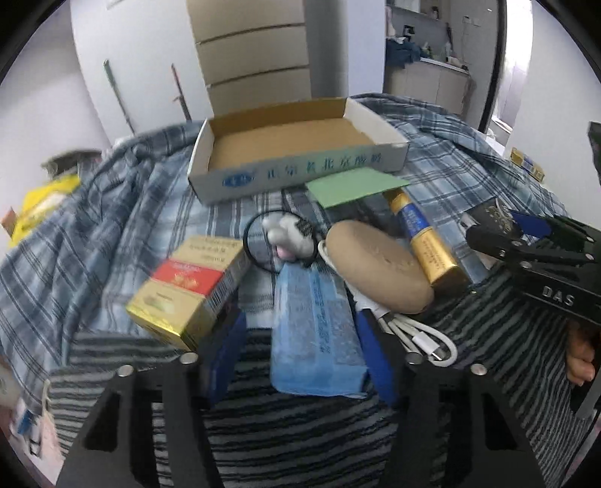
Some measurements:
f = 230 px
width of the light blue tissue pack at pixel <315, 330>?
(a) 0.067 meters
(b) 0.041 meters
b
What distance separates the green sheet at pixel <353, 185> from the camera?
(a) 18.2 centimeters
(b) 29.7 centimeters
a
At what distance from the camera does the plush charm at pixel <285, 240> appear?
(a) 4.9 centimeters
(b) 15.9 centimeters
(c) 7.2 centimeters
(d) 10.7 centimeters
b
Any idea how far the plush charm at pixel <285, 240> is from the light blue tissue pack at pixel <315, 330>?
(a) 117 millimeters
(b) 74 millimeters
b
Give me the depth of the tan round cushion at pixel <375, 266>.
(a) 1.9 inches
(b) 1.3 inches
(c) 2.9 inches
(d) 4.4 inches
d
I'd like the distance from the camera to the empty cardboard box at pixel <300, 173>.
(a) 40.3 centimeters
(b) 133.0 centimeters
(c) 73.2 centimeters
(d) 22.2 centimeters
d
